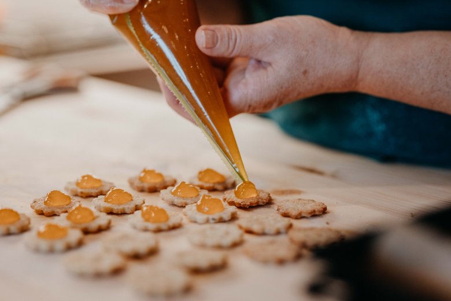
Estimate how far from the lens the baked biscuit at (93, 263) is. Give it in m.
About 0.472 meters from the camera.
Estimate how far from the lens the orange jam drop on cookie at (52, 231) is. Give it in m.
About 0.507 meters from the camera.
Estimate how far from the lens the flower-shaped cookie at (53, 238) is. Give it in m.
About 0.504 meters from the camera.
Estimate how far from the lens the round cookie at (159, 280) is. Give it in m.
About 0.453 meters from the camera.
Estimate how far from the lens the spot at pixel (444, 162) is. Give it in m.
About 0.699 meters from the camera.
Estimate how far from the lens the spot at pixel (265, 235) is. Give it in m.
About 0.529 meters from the camera.
